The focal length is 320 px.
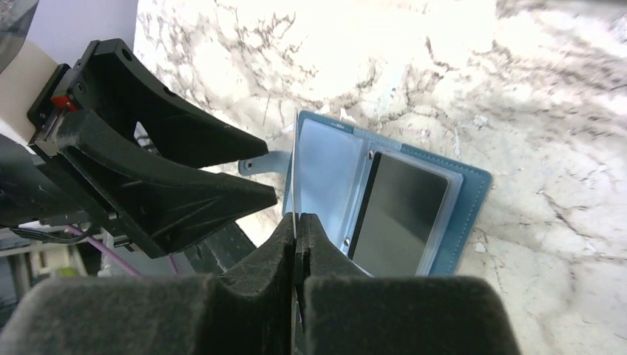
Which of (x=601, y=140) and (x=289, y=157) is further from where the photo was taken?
(x=289, y=157)

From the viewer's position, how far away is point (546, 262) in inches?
6.52

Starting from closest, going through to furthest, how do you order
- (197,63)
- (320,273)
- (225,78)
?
1. (320,273)
2. (225,78)
3. (197,63)

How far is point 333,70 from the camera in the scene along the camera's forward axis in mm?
253

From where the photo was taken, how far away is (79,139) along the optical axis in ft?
0.435

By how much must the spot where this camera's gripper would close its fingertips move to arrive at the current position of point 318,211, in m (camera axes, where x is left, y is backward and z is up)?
(-0.009, -0.120, -0.009)

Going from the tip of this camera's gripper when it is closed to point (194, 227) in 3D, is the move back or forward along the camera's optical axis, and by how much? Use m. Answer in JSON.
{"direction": "forward", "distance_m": 0.056}

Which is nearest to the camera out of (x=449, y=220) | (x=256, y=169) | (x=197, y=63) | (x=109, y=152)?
(x=109, y=152)

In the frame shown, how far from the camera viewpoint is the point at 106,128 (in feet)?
0.488

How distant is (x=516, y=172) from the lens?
17.2cm

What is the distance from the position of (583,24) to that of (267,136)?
24.4cm

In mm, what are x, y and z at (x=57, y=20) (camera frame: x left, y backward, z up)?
(413, -506, 254)

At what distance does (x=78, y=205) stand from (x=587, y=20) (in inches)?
10.36

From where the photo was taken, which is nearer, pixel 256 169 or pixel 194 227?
pixel 194 227

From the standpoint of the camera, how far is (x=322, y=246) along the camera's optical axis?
0.100 meters

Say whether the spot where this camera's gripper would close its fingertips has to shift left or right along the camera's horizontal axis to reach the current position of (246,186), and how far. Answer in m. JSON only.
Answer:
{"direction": "left", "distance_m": 0.036}

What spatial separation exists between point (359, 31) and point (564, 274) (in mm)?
196

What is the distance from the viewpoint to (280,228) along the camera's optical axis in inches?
4.73

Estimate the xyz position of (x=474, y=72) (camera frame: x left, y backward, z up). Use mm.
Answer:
(-91, -182, 62)

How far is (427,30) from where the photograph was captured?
19.8cm

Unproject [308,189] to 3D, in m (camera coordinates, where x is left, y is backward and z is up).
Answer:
(0.006, -0.277, -0.009)

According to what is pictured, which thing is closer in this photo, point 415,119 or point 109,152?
point 109,152

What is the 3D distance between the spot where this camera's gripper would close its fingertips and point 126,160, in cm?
8.8

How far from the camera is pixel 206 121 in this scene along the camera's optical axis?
0.717 feet

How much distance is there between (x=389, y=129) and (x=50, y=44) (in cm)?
59.9

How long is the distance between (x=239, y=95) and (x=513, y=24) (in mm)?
259

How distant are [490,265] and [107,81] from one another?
24.9 centimetres
